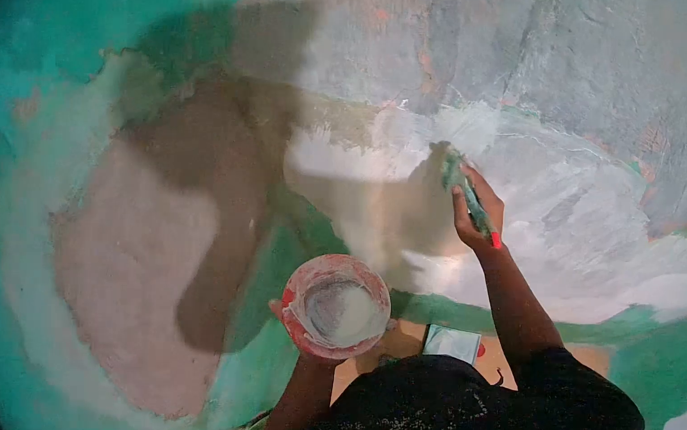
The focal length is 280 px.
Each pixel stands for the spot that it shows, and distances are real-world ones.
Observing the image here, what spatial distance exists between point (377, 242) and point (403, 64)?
57.7 cm

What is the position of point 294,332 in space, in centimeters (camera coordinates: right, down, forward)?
(-6.9, 16.2, 35.3)

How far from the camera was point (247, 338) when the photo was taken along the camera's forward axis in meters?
0.726

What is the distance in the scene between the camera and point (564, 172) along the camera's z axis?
380mm

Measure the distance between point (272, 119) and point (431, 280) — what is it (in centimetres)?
80.1

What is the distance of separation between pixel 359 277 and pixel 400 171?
0.246 metres

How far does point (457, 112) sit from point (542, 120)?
14.1cm

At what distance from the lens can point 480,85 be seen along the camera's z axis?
0.328m

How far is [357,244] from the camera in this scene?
90.0 cm

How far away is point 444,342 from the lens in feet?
5.205

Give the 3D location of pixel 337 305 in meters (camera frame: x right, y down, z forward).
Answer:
(-0.010, 0.132, 0.392)

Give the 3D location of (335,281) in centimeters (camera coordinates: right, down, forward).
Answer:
(-1.3, 9.9, 40.5)

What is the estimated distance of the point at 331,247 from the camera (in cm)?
91.5

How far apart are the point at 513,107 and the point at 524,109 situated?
18 mm

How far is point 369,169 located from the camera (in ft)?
1.876

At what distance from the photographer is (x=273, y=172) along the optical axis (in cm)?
66.8

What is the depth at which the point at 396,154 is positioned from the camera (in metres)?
0.507
